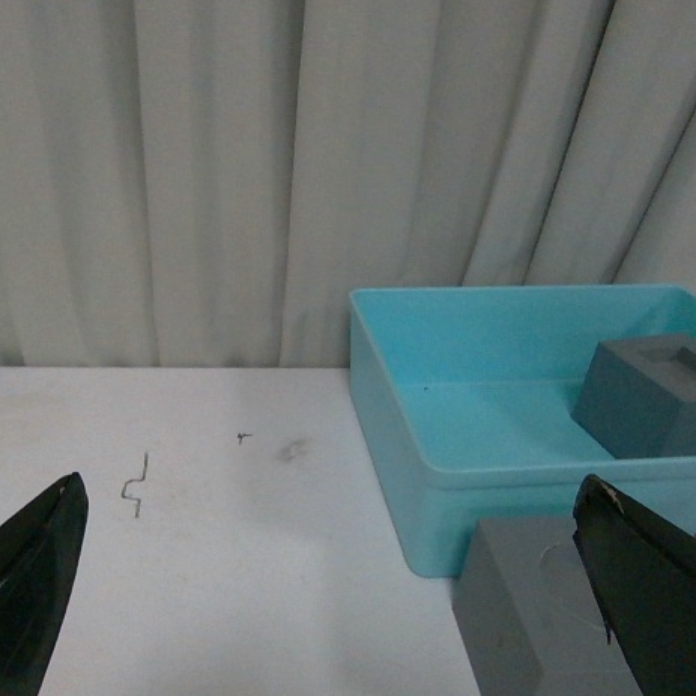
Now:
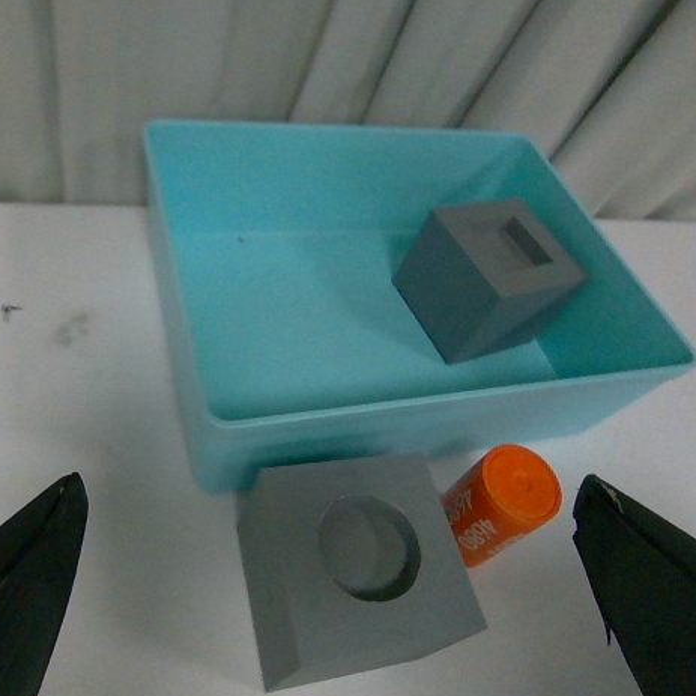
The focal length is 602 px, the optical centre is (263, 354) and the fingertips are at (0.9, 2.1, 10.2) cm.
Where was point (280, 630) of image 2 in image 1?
[514, 660]
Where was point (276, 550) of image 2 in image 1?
[502, 578]
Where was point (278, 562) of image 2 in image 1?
[506, 588]
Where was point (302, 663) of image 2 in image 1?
[544, 668]
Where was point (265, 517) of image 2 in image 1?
[486, 557]
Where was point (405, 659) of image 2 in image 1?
out of view
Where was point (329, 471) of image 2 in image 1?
[544, 522]
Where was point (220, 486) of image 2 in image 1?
[433, 569]
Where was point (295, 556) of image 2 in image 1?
[521, 583]
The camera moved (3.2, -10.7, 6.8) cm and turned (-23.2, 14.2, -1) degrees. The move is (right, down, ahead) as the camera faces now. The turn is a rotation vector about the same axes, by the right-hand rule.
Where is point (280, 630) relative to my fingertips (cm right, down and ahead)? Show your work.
In image 1: (514, 660)
Lens distortion: small
With the camera's turn undone = (514, 660) rotated by (23.2, -14.2, 1) degrees = (332, 385)
Parallax in y = 385 - 630 = -245 px
Pixels from centre = 385 - 354 = 31 px
Depth = (focal length * move down - pixels from centre * move ahead) / parallax = (602 * (-10.7) - 31 * 6.8) / (-245) = (-6441.4 - 210.8) / (-245) = -6652.2 / (-245) = 27.2 cm
Right of the camera = (x - centre x) * depth / focal length = (280 - 263) * 27.2 / 602 = 0.8 cm
Down from the camera = (y - centre y) * depth / focal length = (630 - 354) * 27.2 / 602 = 12.5 cm
Offset = (right, down, depth) - fingertips = (0.8, 12.5, 27.2) - (0.9, 2.1, 10.2) = (-0.1, 10.4, 17.0) cm
Between the fingers? no
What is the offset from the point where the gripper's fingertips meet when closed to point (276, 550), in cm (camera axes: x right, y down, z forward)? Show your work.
In image 1: (502, 578)
Lens distortion: small
With the camera's turn undone = (502, 578) rotated by (23.2, -14.2, 1) degrees = (330, 321)
Parallax in y = 321 - 550 = -229 px
Pixels from centre = 321 - 354 = -33 px
Depth = (focal length * move down - pixels from centre * move ahead) / parallax = (602 * (-10.7) - (-33) * 6.8) / (-229) = (-6441.4 - (-224.4)) / (-229) = -6217 / (-229) = 27.1 cm
Right of the camera = (x - centre x) * depth / focal length = (276 - 263) * 27.1 / 602 = 0.6 cm
Down from the camera = (y - centre y) * depth / focal length = (550 - 354) * 27.1 / 602 = 8.8 cm
Offset = (right, down, depth) - fingertips = (0.6, 8.8, 27.1) - (0.9, 2.1, 10.2) = (-0.3, 6.7, 16.9) cm
Between the fingers? no
